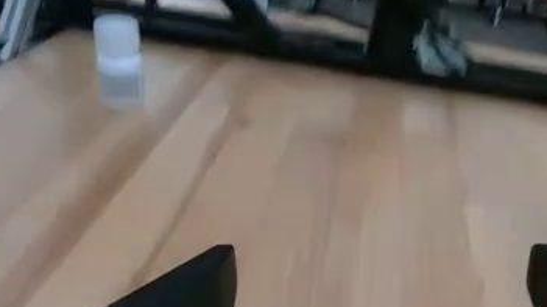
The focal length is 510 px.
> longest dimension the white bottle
approximately 3.0 inches
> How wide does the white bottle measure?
approximately 1.3 inches
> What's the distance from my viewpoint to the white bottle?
approximately 15.4 inches
